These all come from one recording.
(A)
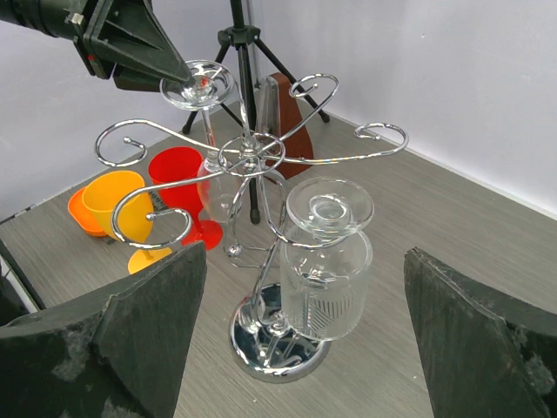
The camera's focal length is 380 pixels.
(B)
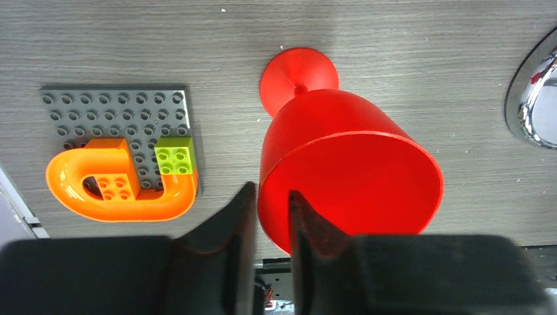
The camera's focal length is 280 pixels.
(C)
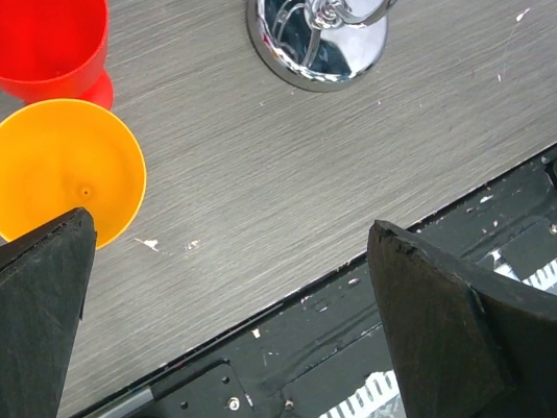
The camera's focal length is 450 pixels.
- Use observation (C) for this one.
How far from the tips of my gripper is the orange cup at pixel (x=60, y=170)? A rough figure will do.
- roughly 0.20 m
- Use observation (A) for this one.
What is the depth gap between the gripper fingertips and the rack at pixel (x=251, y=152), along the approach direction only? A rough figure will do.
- roughly 0.15 m
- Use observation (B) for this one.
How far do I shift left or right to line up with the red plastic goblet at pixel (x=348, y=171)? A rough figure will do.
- 0.05 m to the right
